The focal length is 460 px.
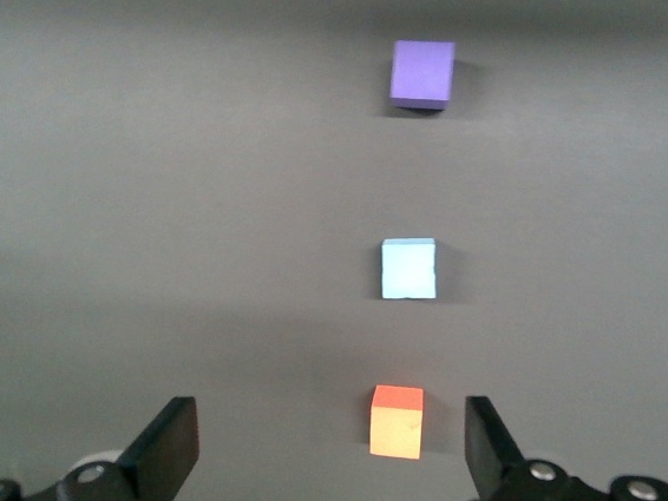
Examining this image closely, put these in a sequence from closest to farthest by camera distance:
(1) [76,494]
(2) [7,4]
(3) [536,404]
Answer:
(1) [76,494] → (3) [536,404] → (2) [7,4]

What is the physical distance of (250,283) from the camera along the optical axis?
60.9 centimetres

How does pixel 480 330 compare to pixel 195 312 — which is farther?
pixel 195 312

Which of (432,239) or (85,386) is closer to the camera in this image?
(432,239)

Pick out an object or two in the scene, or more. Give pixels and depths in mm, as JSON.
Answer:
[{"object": "orange block", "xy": [397, 421], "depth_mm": 529}]

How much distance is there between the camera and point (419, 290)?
1.748ft

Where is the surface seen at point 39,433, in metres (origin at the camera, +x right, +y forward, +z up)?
(-0.445, 0.703, -0.277)

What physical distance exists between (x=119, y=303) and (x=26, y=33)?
38.3 cm

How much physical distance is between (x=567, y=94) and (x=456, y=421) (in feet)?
1.375

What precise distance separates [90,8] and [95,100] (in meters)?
0.116

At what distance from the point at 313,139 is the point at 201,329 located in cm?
29.7

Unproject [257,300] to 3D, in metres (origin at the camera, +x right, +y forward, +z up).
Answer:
(-0.100, 0.609, -0.066)

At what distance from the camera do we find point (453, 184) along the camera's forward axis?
545mm

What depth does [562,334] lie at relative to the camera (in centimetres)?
54.1

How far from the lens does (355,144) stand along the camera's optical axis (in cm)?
56.0

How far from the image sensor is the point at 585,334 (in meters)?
0.536

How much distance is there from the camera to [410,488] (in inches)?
23.70

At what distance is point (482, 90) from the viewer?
0.525 meters
